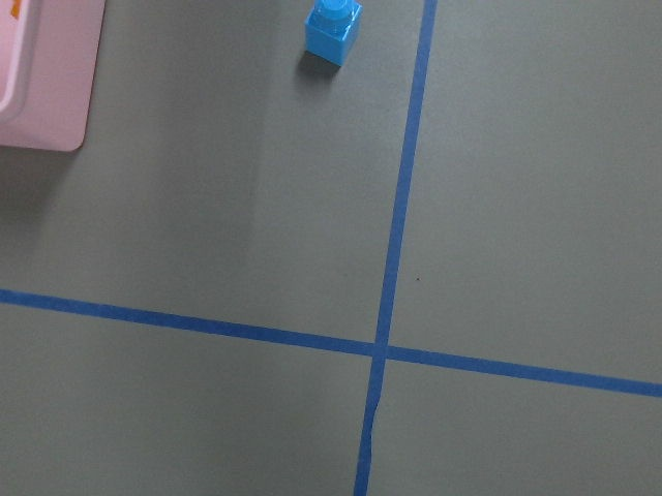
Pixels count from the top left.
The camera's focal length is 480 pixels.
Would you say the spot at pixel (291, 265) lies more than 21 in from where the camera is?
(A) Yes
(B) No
(B) No
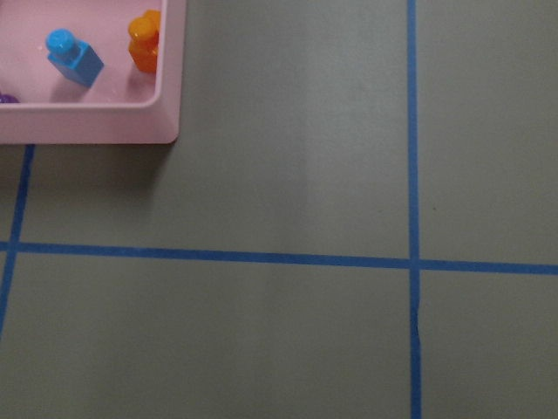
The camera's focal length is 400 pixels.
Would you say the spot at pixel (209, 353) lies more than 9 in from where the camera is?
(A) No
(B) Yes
(B) Yes
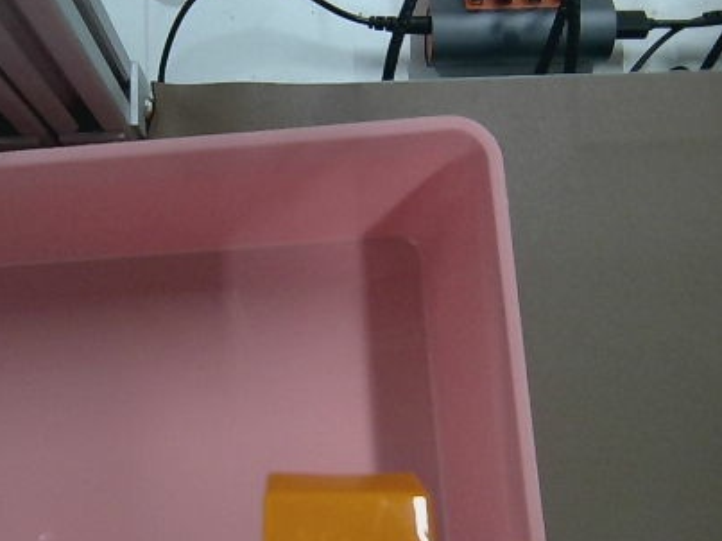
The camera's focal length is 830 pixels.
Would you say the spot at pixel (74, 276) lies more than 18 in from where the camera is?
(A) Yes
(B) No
(B) No
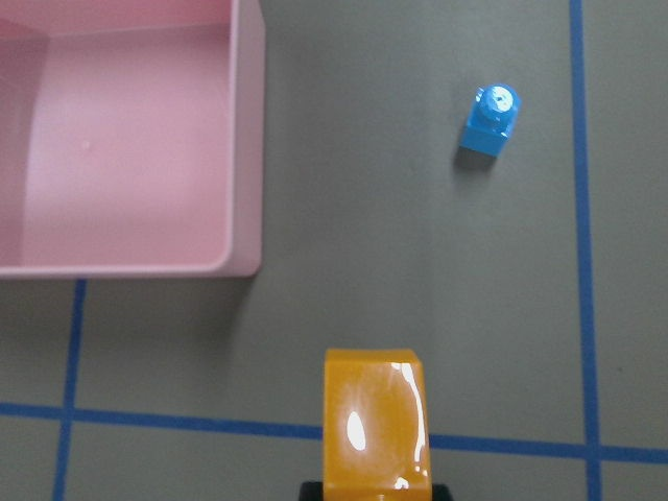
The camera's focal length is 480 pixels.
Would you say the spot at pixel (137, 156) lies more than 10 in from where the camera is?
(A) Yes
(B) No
(A) Yes
